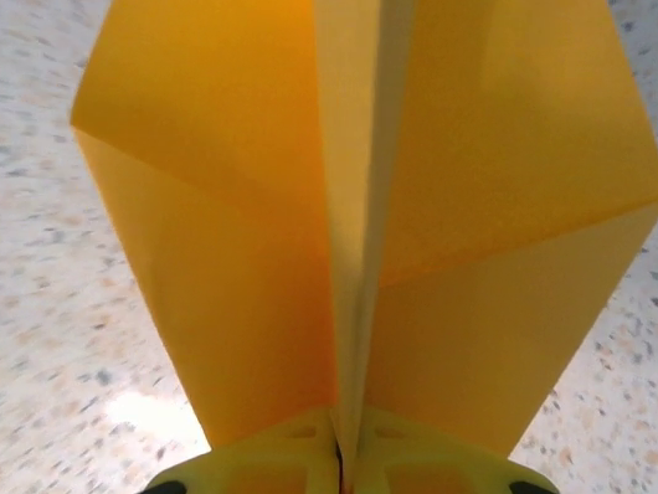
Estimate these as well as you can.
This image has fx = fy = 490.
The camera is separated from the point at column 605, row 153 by 0.077 m.
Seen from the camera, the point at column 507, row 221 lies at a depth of 0.073 m.
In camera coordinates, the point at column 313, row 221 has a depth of 0.072 m.
